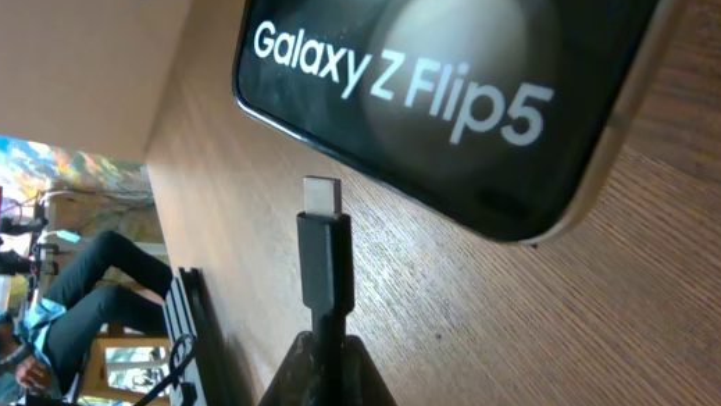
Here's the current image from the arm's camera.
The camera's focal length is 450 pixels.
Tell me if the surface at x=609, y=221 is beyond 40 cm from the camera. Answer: no
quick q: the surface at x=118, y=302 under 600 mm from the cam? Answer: no
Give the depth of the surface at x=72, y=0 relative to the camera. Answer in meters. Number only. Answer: 0.574
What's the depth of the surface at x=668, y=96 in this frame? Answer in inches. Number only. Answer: 6.4
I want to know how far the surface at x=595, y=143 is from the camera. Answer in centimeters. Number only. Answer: 4.9
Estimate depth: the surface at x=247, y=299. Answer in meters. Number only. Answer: 0.376
